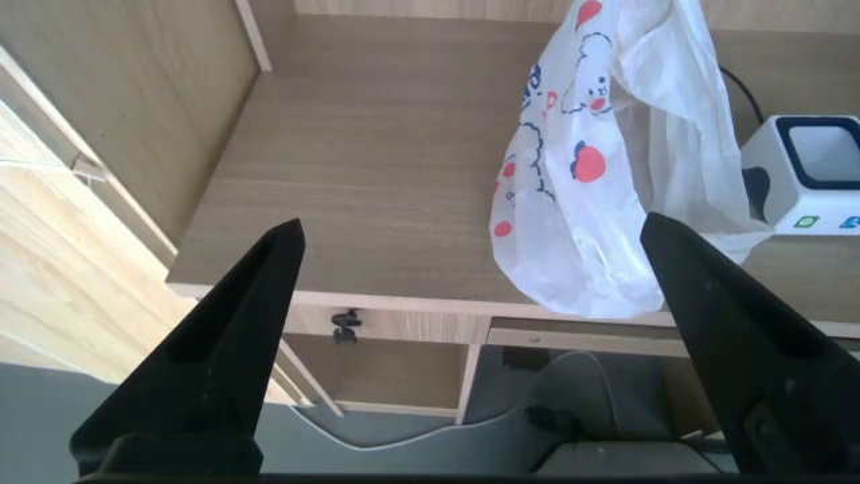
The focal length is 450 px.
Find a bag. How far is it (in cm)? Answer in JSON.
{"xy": [606, 175], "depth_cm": 32.1}
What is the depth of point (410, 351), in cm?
100.3
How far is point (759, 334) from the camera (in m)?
0.081
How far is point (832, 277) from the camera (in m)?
0.434
